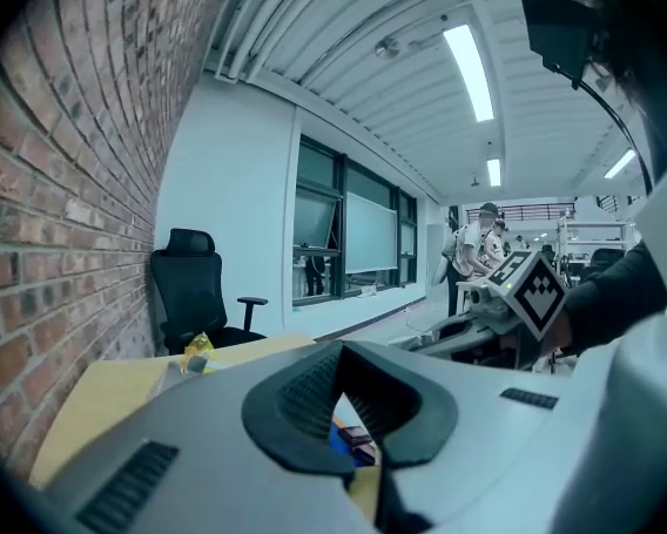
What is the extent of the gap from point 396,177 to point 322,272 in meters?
2.530

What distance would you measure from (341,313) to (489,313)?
2.118 m

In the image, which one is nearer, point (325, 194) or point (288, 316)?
point (288, 316)

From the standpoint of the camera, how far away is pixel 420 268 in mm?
4216

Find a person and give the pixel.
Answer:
[478, 249]

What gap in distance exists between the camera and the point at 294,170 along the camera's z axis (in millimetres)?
1652

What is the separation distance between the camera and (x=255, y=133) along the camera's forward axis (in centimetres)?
133.2

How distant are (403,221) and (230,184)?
358.0 cm

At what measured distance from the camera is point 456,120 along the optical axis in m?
1.660

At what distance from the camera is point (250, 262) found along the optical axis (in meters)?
1.440

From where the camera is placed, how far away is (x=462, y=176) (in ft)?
10.538

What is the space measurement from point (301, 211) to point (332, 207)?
563 mm

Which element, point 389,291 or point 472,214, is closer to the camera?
point 389,291

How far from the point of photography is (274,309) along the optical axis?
1601mm

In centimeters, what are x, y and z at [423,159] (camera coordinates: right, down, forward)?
(173.0, -208.4, 283.7)

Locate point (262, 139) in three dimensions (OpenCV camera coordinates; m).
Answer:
(-0.686, -1.203, 1.385)

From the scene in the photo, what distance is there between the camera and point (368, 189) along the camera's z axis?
10.022 feet

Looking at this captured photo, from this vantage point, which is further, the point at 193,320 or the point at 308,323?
the point at 308,323

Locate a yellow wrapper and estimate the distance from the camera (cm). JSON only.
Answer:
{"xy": [196, 356], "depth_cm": 22.8}
